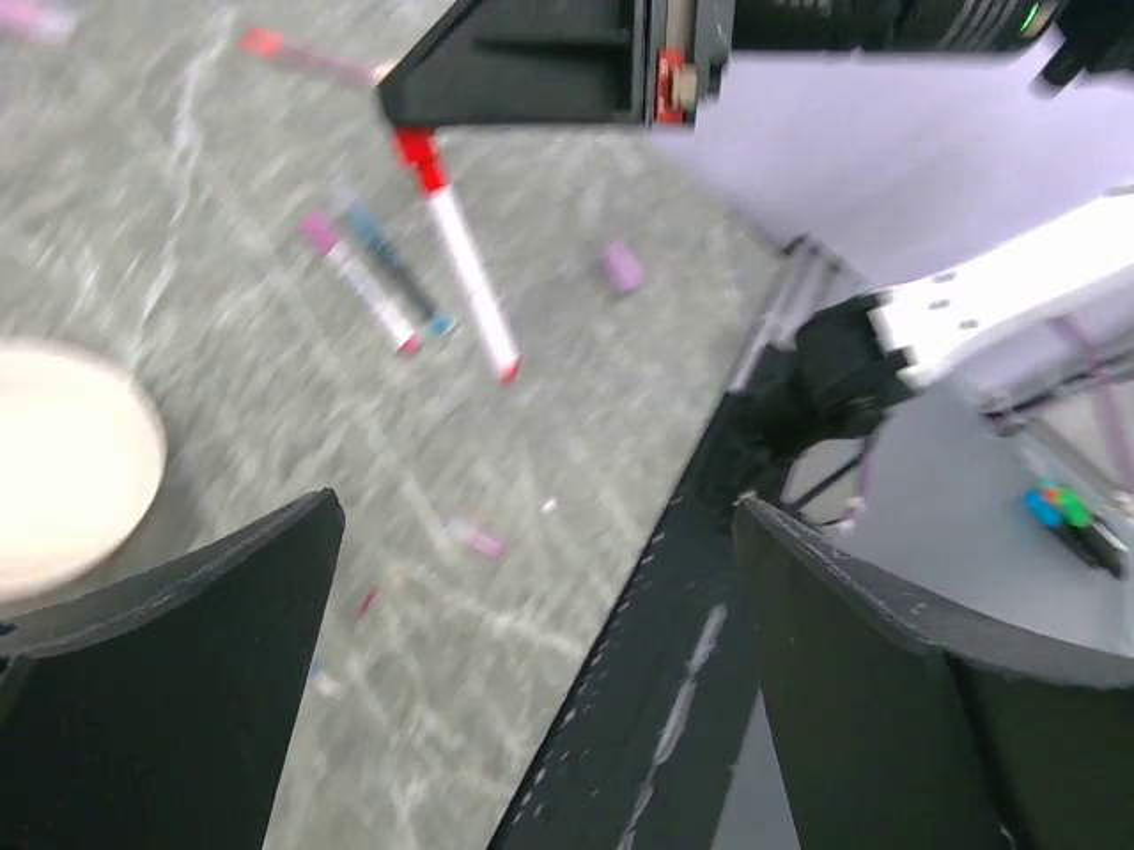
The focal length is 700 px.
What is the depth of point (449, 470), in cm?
45.2
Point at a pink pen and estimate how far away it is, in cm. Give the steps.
Pixel: (316, 225)
Edge pixels: (308, 216), (415, 351)
Size in the image = sqrt((415 - 308)^2 + (351 - 216)^2) = 172 px
Physical size: about 12.6 cm
Depth = focal length * physical size / size in the image = 700 * 12.6 / 172 = 51.3 cm
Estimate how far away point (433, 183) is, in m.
0.235
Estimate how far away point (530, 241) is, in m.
0.581
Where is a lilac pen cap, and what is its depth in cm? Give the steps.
Pixel: (624, 270)
Edge pixels: (608, 246), (637, 289)
Size in the image = sqrt((637 - 608)^2 + (289 - 246)^2) = 52 px
Physical size: about 4.5 cm
Depth = focal length * physical size / size in the image = 700 * 4.5 / 52 = 60.6 cm
